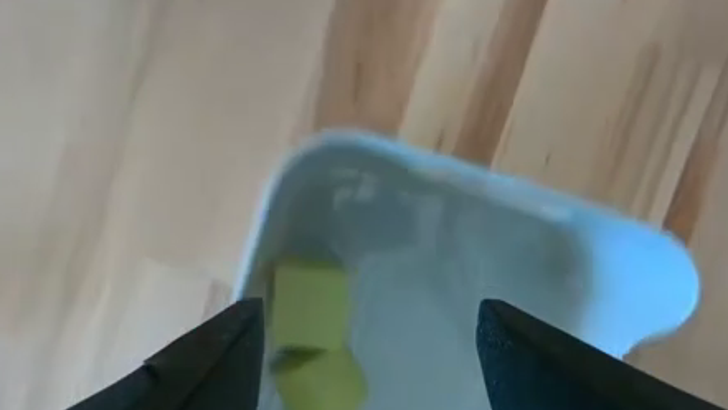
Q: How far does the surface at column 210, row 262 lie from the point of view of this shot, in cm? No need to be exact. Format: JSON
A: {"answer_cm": 22}
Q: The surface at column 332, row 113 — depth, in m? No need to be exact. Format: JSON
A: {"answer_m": 0.23}
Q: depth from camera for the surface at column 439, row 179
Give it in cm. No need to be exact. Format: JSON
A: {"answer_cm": 23}
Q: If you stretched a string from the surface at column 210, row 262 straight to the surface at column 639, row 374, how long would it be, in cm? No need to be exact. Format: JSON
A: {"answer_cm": 18}
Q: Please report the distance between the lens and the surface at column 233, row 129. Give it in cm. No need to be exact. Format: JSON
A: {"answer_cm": 22}
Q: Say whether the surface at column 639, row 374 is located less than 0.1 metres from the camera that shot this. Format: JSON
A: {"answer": true}
